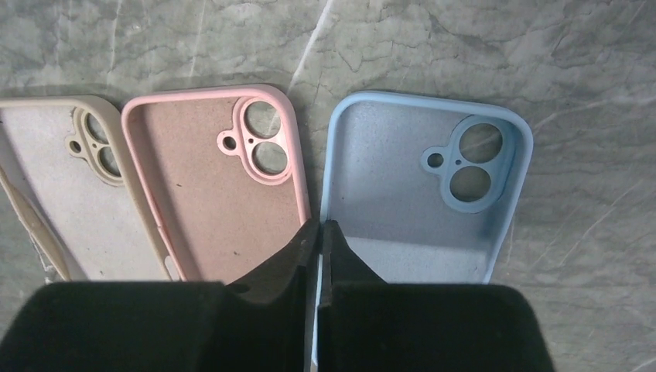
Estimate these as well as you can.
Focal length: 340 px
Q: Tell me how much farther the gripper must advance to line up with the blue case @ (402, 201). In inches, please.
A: 0.3 in
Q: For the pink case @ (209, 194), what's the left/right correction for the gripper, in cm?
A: left 5.5 cm
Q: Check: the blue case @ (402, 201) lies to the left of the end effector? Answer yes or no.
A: no
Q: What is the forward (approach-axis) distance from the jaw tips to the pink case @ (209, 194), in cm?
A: 2.0 cm
